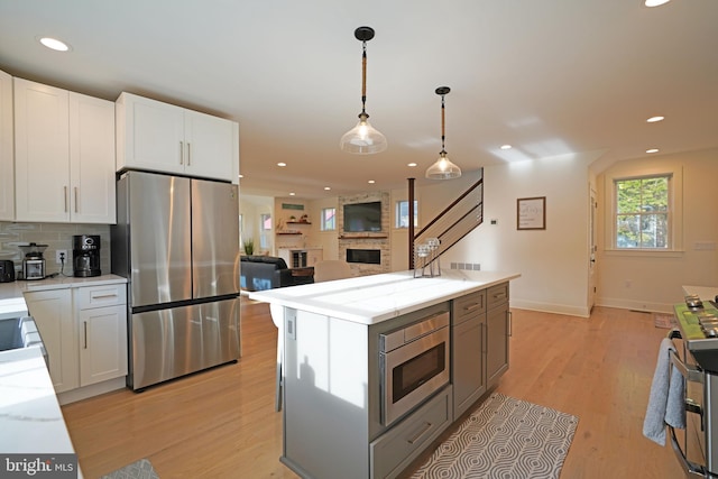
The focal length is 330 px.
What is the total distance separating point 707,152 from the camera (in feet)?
15.6

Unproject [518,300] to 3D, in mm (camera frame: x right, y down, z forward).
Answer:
(2706, 1026, 5602)

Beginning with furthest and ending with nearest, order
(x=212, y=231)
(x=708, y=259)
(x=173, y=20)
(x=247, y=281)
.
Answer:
(x=247, y=281), (x=708, y=259), (x=212, y=231), (x=173, y=20)

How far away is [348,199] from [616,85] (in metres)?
7.64

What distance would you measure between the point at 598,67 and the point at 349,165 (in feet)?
12.8

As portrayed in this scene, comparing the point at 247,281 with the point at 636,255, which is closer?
the point at 636,255

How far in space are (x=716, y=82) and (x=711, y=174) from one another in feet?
9.88

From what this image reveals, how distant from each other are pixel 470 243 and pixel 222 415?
5.04 m

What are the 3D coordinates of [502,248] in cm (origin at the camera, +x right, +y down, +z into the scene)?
(249, 16, 576)

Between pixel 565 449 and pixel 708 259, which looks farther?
pixel 708 259

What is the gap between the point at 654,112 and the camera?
330 cm

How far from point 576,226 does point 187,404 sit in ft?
17.7

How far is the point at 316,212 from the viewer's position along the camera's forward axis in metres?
11.0

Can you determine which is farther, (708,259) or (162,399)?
(708,259)

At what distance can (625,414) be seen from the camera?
7.63ft

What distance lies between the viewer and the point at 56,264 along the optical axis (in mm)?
2838

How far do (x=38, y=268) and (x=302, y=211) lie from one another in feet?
28.0

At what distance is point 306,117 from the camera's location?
343 centimetres

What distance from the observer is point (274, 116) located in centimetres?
339

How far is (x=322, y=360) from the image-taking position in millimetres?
1629

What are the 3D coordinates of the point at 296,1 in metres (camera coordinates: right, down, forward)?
(-0.33, -1.26, 1.75)

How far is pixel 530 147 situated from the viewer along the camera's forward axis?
461 centimetres

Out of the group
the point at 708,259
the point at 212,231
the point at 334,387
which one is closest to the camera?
the point at 334,387
